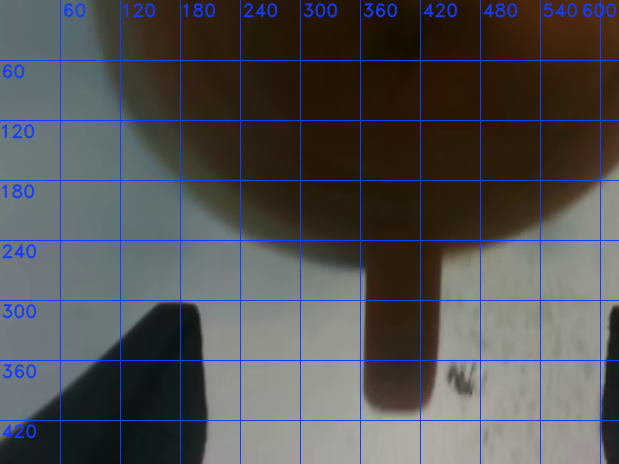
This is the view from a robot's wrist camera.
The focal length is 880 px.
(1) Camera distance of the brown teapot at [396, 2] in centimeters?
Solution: The estimated depth of the brown teapot at [396, 2] from the camera is 11 cm.
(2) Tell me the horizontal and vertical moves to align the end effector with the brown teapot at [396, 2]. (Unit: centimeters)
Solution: Along its own axes, the gripper should go toward the brown teapot at [396, 2] by 0 cm left and 5 cm up.
